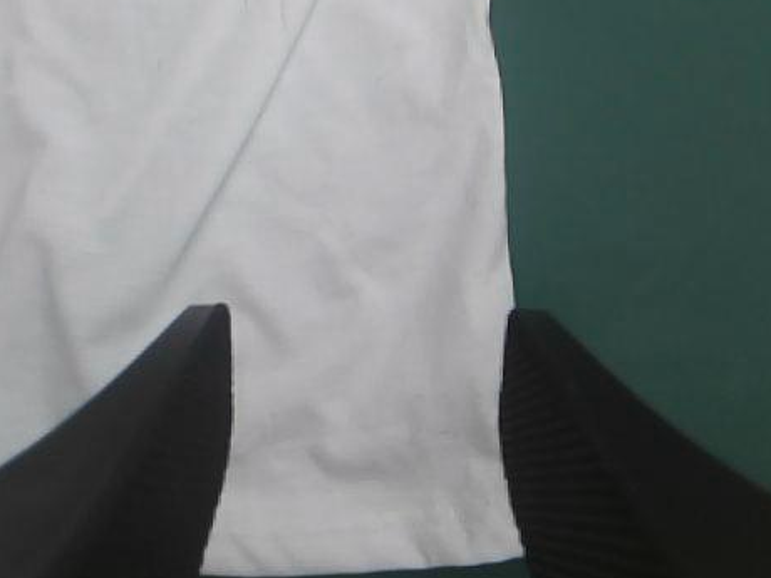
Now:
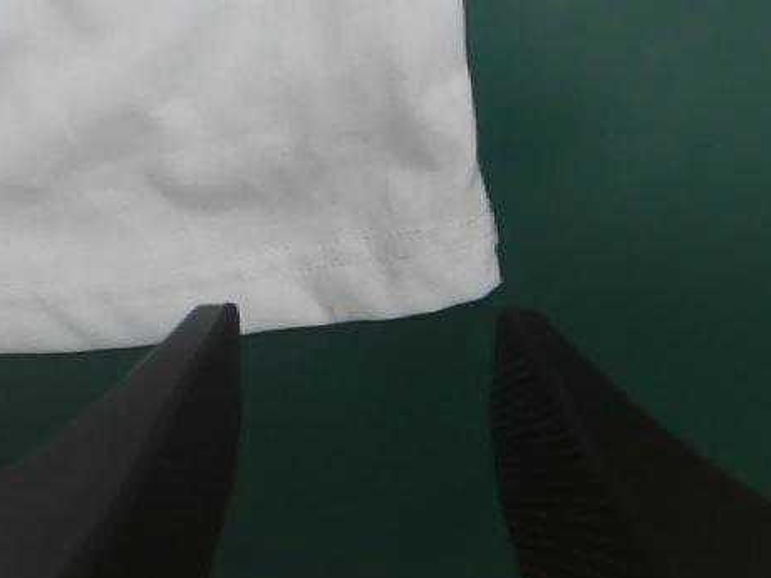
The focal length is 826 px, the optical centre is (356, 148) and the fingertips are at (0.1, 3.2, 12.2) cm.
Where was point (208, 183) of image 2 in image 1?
[351, 459]
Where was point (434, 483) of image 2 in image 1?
out of view
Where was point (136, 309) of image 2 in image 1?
[296, 548]
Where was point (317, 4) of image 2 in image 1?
[428, 346]
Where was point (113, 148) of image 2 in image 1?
[292, 431]
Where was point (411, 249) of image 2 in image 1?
[483, 514]
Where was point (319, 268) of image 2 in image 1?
[420, 526]
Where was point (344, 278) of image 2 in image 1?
[438, 534]
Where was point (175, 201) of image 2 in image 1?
[327, 472]
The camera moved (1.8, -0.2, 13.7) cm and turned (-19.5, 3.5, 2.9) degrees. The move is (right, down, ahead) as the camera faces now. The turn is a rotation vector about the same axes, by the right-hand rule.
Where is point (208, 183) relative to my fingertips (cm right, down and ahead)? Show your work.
In image 1: (351, 459)
Lens distortion: small
Without the rotation = (351, 459) rotated by (19.5, -3.5, -2.9) degrees = (310, 166)
Shift in x = 310 - 208 = 102 px
Pixels from centre = 310 - 356 = -46 px
Depth = (focal length · move right - pixels from centre · move ahead) / shift = (826 · 1.8 - (-46) · 13.7) / 102 = (1486.8 - (-630.2)) / 102 = 2117 / 102 = 20.8 cm
Right of the camera = (x - centre x) · depth / focal length = (208 - 356) · 20.8 / 826 = -3.7 cm
Down from the camera = (y - centre y) · depth / focal length = (183 - 148) · 20.8 / 826 = 0.9 cm
From the fingertips = (right, down, depth) - fingertips = (-3.7, 0.9, 20.8) - (0.1, 3.2, 12.2) = (-3.8, -2.3, 8.6) cm
Between the fingers? no
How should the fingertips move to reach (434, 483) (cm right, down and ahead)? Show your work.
In image 1: out of view, so can't triangulate
Estimated depth ≈ 22.9 cm
Right of the camera = (x - centre x) · depth / focal length = (434 - 356) · 22.9 / 826 = 2.2 cm
Down from the camera = (y - centre y) · depth / focal length = (483 - 148) · 22.9 / 826 = 9.3 cm
From the fingertips = (right, down, depth) - fingertips = (2.2, 9.3, 22.9) - (0.1, 3.2, 12.2) = (2.1, 6.1, 10.7) cm
Between the fingers? no
